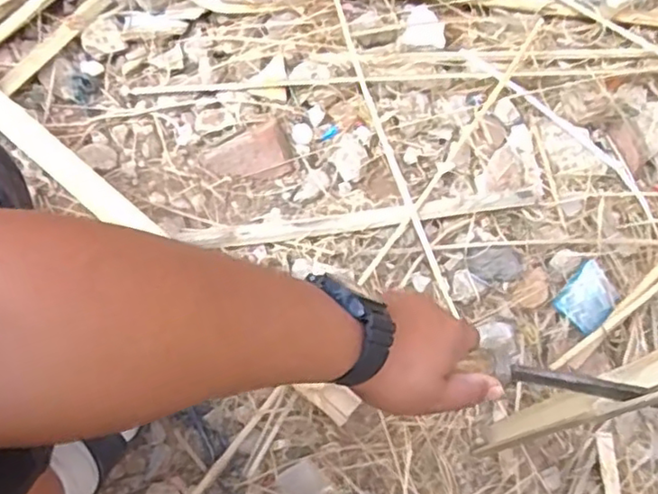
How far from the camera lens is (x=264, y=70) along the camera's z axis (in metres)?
0.78

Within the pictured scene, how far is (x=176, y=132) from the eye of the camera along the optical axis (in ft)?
2.52

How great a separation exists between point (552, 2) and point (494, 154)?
22.5 centimetres

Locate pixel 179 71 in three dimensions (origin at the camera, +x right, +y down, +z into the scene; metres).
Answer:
(-0.185, -0.218, 0.793)

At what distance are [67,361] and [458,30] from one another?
701mm

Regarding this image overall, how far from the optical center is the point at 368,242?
2.357ft

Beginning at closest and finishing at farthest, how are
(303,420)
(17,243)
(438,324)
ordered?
(17,243) < (438,324) < (303,420)

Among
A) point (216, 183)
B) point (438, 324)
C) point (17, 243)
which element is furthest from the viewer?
point (216, 183)

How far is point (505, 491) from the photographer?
0.65 metres

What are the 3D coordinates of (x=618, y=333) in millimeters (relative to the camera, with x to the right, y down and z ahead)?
(320, 95, 704)

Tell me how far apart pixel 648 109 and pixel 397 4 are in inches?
13.34

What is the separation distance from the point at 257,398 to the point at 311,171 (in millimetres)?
272

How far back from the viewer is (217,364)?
12.28 inches

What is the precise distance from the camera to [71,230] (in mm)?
273

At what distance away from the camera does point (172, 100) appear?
76.9cm

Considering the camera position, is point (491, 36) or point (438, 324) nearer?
point (438, 324)

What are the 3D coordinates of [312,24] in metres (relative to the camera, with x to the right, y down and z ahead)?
(-0.021, -0.282, 0.809)

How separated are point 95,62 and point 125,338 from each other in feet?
2.03

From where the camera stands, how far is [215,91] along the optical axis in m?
0.77

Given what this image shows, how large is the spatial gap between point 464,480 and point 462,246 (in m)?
0.25

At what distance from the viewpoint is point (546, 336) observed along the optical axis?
0.69m

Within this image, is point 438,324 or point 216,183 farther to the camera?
point 216,183
